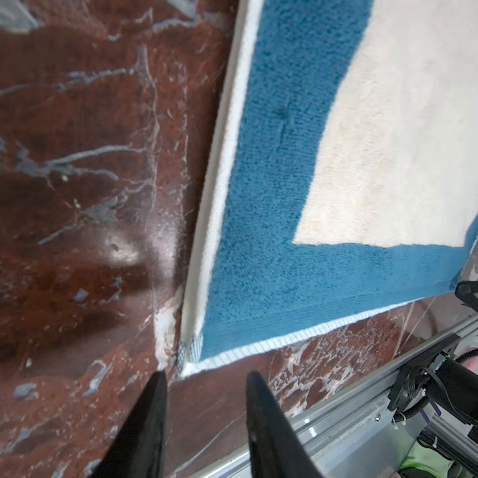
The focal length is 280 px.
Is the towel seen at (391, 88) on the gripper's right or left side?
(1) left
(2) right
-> 2
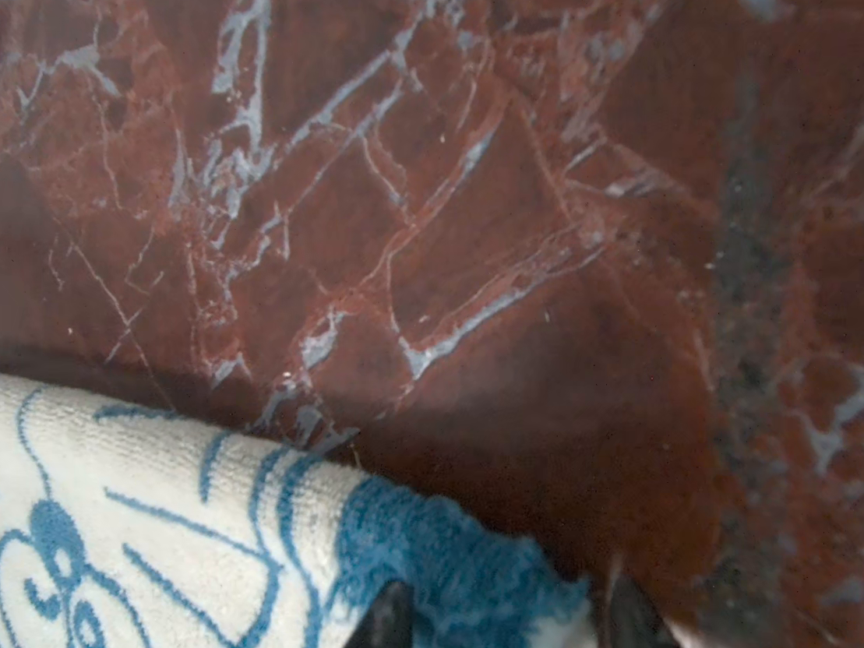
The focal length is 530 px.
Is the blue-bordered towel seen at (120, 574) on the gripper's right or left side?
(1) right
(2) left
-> 2
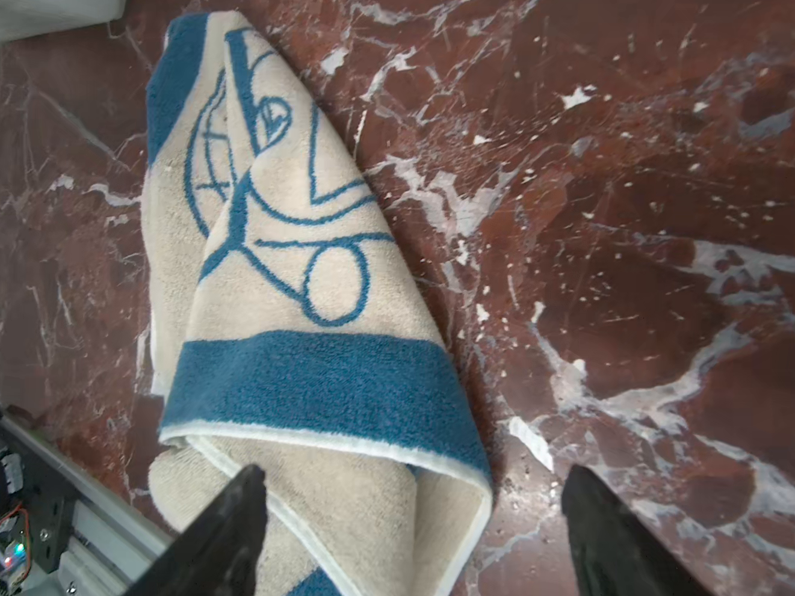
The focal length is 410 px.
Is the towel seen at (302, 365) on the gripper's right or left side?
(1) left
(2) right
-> 1
